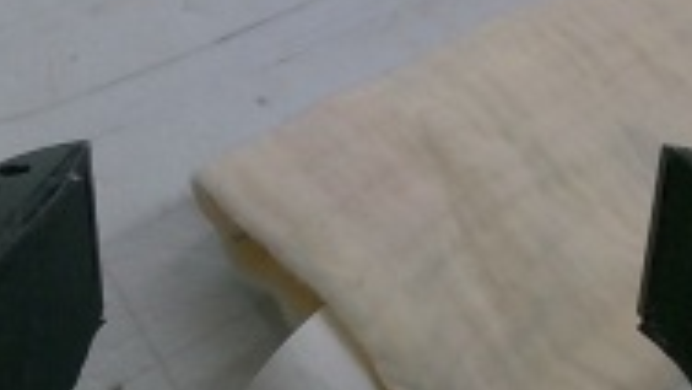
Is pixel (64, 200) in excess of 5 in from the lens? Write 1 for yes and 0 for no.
0

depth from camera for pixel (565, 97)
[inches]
6.3

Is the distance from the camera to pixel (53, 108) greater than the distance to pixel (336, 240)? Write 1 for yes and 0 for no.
1

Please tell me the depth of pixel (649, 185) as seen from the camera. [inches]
6.0

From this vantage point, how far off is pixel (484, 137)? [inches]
5.9

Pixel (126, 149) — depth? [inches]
6.1

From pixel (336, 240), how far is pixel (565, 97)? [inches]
2.4

